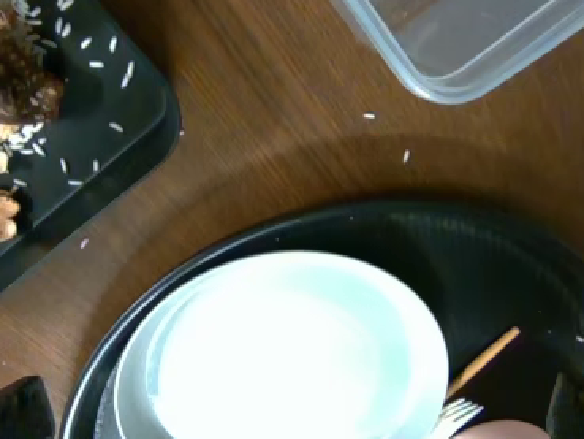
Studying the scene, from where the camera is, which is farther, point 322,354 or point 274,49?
point 322,354

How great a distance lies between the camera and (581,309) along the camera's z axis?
0.31m

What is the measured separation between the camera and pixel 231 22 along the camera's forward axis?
0.772 feet

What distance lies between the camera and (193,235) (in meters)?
0.27

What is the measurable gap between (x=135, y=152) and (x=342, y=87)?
0.10 m

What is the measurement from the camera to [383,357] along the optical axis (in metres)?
0.31

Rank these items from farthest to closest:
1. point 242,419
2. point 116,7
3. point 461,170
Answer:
point 242,419 → point 461,170 → point 116,7

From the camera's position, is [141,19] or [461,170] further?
[461,170]

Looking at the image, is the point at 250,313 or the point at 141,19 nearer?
the point at 141,19

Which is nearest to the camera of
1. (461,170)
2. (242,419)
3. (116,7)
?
(116,7)

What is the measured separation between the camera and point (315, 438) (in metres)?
0.33

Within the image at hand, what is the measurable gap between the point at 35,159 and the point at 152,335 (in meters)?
0.11

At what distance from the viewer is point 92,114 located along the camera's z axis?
24.0 centimetres

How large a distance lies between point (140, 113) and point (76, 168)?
41 millimetres

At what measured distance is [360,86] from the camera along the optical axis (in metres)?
0.25

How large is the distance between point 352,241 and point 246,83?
0.10m

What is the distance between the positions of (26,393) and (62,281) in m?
0.20

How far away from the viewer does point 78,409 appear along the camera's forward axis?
0.28 metres

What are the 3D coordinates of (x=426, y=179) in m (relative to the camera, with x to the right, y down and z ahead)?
(0.073, -0.021, 0.275)

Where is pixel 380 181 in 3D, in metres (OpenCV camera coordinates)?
(0.047, -0.020, 0.273)

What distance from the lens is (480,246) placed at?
28.8 cm

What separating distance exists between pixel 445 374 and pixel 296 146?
165mm

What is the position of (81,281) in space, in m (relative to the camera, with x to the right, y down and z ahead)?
(-0.111, 0.033, 0.273)
